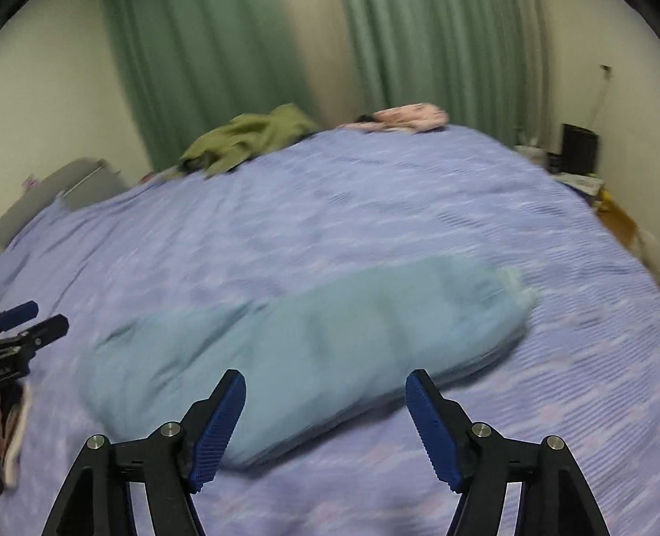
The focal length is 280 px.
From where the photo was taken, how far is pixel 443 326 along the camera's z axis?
228 mm

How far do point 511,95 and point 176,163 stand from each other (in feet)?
8.708

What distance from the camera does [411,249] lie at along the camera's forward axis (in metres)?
0.391

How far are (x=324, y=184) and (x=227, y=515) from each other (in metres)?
0.607

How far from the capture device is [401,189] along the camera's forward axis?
0.541 meters

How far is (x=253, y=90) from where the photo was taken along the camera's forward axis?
5.414 ft

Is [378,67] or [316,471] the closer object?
[316,471]

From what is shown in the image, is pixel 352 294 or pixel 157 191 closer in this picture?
pixel 352 294

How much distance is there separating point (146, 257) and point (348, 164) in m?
0.540

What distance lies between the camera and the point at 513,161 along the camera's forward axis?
26.43 inches

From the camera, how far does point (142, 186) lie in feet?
3.828

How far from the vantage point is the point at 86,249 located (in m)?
0.683

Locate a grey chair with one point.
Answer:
(62,188)

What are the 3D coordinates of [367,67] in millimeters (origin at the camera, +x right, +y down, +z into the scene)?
(250, -1347, 1522)

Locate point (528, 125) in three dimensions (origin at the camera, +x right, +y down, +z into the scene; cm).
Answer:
(156.9, -118.6, 162.7)

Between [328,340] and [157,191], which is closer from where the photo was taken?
[328,340]

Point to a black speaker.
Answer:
(579,147)

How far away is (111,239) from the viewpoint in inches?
28.94

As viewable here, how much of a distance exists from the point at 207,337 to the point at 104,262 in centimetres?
60.4
